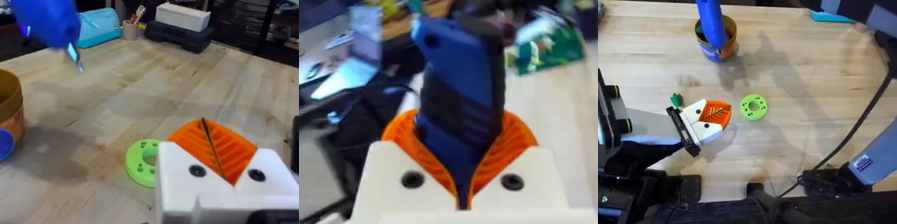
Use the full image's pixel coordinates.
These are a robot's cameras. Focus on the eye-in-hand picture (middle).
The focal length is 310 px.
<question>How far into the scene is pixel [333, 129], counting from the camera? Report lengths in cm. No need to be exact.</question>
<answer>39 centimetres.</answer>
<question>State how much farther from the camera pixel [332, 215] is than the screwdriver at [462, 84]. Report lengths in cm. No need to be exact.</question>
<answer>25 centimetres.</answer>
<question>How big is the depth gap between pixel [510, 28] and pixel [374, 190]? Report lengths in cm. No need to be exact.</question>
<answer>99 centimetres.</answer>
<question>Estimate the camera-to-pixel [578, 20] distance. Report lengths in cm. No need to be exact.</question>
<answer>72 centimetres.</answer>
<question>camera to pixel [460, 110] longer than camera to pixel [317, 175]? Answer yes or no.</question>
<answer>No.</answer>
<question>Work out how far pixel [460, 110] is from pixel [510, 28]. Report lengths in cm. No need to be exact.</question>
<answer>103 centimetres.</answer>
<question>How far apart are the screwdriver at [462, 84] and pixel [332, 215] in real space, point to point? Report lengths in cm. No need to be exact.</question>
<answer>32 centimetres.</answer>
